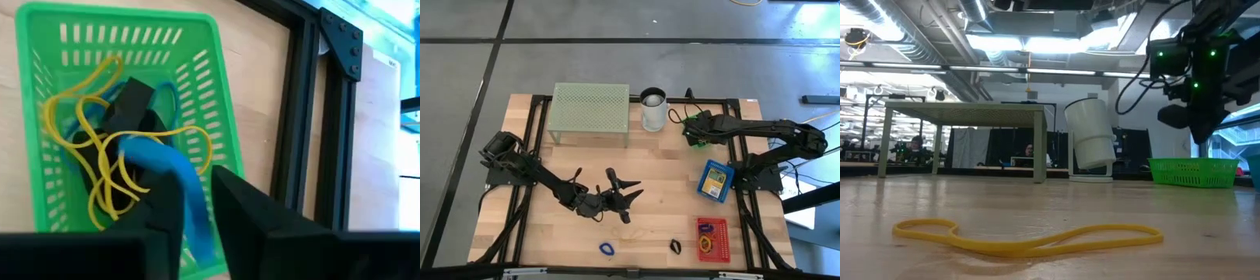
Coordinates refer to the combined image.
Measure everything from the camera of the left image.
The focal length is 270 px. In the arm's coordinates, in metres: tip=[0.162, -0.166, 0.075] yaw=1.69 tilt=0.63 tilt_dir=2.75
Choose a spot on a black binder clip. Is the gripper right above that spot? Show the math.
Black binder clip: pixel (132, 105)
Going straight down, the gripper lands at: (148, 179)
Offset right in the picture ~ -0.018 m
Offset up in the picture ~ 0.048 m
Picture right, in the arm's axes = (cos(yaw), sin(yaw)) = (cos(1.69), sin(1.69)) = (-0.119, 0.993)
Picture up, in the arm's axes = (-sin(yaw), cos(yaw)) = (-0.993, -0.119)
Move = offset right * picture right + offset up * picture up = -0.018 * (-0.119, 0.993) + 0.048 * (-0.993, -0.119) = (-0.046, -0.024) m
Goal = tip + move = (0.162, -0.166) + (-0.046, -0.024) = (0.116, -0.190) m
Distance to move = sqrt((-0.046)**2 + (-0.024)**2) = 0.052 m
Lined up (within 0.02 m)? 0.052 >= 0.02, so no
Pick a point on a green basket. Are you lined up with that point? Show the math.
Green basket: pixel (119, 35)
Going straight down, the gripper lands at: (148, 179)
Offset right in the picture ~ -0.030 m
Offset up in the picture ~ 0.086 m
Picture right, in the arm's axes = (cos(yaw), sin(yaw)) = (cos(1.69), sin(1.69)) = (-0.119, 0.993)
Picture up, in the arm's axes = (-sin(yaw), cos(yaw)) = (-0.993, -0.119)
Move = offset right * picture right + offset up * picture up = -0.030 * (-0.119, 0.993) + 0.086 * (-0.993, -0.119) = (-0.082, -0.040) m
Goal = tip + move = (0.162, -0.166) + (-0.082, -0.040) = (0.080, -0.206) m
Distance to move = sqrt((-0.082)**2 + (-0.040)**2) = 0.091 m
Lined up (within 0.02 m)? 0.091 >= 0.02, so no
